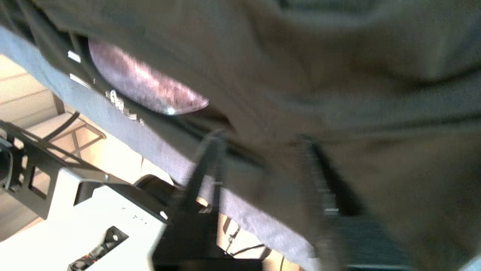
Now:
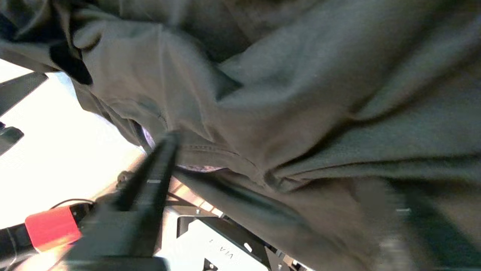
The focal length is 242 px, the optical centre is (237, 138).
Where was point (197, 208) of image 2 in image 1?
[106, 174]
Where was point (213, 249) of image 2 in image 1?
[125, 216]
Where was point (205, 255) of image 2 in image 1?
[114, 222]
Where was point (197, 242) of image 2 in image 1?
[104, 209]
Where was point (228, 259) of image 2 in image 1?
[142, 226]
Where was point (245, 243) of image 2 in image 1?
[161, 211]
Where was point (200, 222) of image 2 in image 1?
[109, 189]
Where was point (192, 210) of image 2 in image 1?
[100, 175]
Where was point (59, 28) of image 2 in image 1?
out of view
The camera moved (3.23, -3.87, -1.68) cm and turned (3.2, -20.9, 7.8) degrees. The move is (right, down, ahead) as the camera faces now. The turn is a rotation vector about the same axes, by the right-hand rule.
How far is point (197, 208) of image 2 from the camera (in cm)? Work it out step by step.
Same point in image 1: (106, 174)
Lens distortion: small
Corrected for the turn = (106, 174) rotated by (-3.2, 20.9, -7.8) degrees = (210, 193)
Shift in y = 193 - 208 = -15 px
Pixels from centre = 193 - 138 = 55 px
Depth = (focal length × move down - pixels from centre × move ahead) / shift = (242 × (-3.87) - 55 × (-1.68)) / (-15) = (-936.54 - (-92.4)) / (-15) = -844.14 / (-15) = 56.3 cm
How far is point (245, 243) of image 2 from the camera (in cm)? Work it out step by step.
Same point in image 1: (161, 211)
Lens distortion: small
Corrected for the turn = (161, 211) rotated by (-3.2, 20.9, -7.8) degrees = (262, 227)
Shift in x = 262 - 245 = 17 px
Pixels from centre = 262 - 237 = 25 px
Depth = (focal length × move right - pixels from centre × move ahead) / shift = (242 × 3.23 - 25 × (-1.68)) / 17 = (781.66 - (-42)) / 17 = 823.66 / 17 = 48.5 cm
